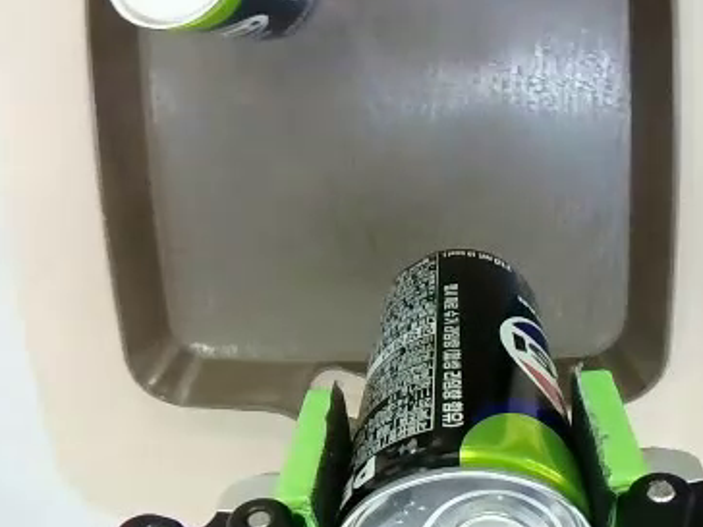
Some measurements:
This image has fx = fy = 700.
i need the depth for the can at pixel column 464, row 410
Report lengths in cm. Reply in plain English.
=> In camera coordinates, the can at pixel column 464, row 410 has a depth of 12.3 cm.
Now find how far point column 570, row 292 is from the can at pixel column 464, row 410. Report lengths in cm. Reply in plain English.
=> The direct distance between the can at pixel column 464, row 410 and point column 570, row 292 works out to 23.8 cm.
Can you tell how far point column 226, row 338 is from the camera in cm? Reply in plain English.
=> Seen from the camera, point column 226, row 338 lies at a depth of 38.5 cm.
